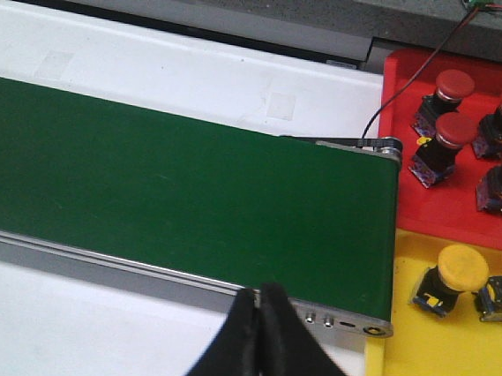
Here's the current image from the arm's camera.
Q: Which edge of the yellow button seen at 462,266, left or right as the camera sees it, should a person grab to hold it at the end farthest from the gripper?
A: Right.
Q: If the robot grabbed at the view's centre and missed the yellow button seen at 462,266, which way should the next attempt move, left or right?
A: Right.
